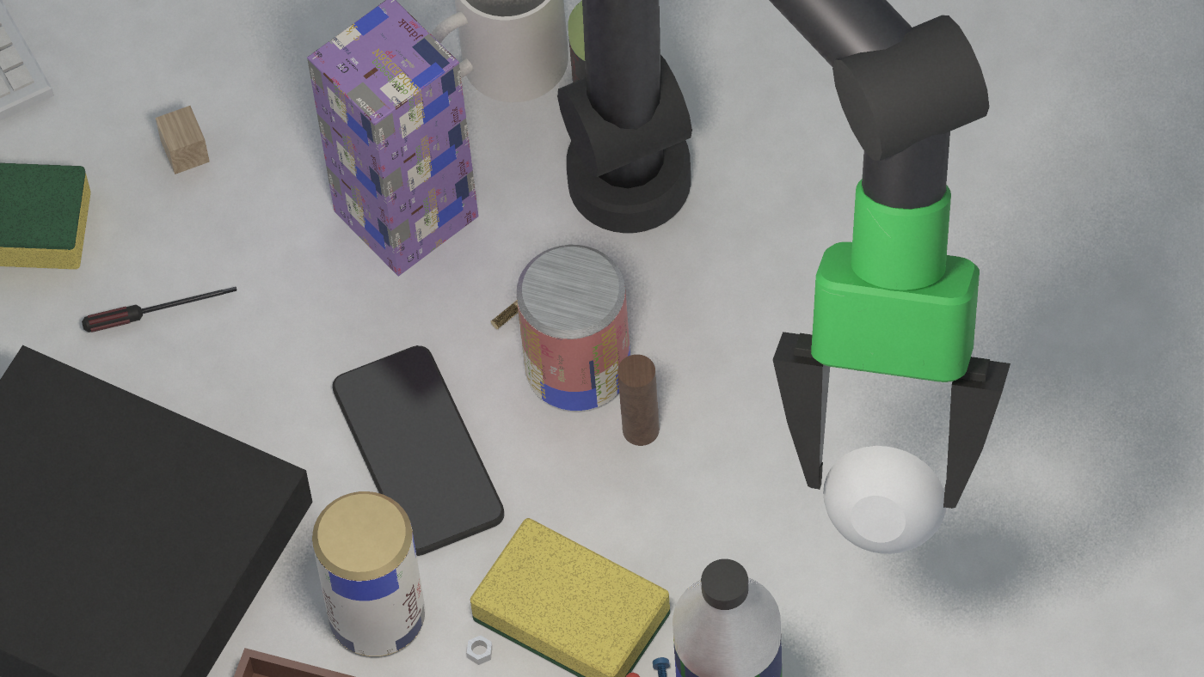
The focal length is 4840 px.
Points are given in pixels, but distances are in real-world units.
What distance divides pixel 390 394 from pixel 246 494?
140 millimetres

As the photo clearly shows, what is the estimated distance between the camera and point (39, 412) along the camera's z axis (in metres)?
3.319

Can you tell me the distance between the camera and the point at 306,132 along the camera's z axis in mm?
3480

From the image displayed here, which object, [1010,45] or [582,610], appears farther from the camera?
[1010,45]

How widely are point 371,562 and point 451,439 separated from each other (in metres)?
0.195

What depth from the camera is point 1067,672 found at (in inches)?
127.63

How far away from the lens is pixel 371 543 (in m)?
3.175

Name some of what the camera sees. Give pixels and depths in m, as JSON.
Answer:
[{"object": "can", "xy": [369, 573], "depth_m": 3.166}, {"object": "mug", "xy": [510, 45], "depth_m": 3.421}]

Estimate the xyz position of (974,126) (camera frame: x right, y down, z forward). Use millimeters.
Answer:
(266, -152, 3458)

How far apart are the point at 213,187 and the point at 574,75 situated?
0.888 ft

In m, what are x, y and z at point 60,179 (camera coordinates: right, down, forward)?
(-0.384, -0.112, 3.429)

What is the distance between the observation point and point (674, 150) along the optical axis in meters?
3.418

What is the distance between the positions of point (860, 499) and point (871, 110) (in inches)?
11.88

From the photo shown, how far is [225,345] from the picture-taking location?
339.5 centimetres

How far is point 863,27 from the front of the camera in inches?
114.74

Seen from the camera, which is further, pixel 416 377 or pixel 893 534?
pixel 416 377

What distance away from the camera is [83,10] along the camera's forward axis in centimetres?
354.1
